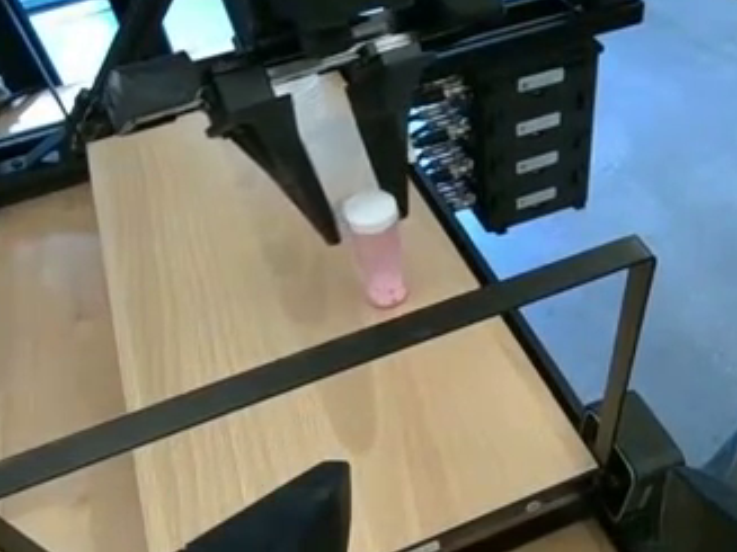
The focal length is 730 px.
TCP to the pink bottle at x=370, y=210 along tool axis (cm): 27
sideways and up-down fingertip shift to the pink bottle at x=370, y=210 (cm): left by 5, up by 1
